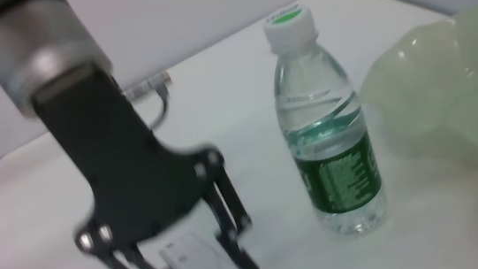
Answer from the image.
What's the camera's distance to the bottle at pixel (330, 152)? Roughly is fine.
Approx. 15 inches
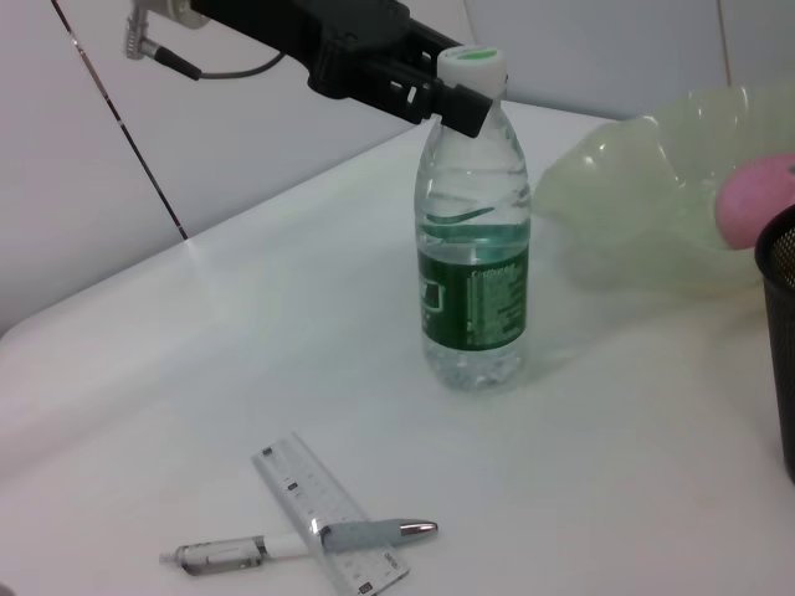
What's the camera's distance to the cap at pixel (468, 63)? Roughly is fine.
Approx. 13 inches
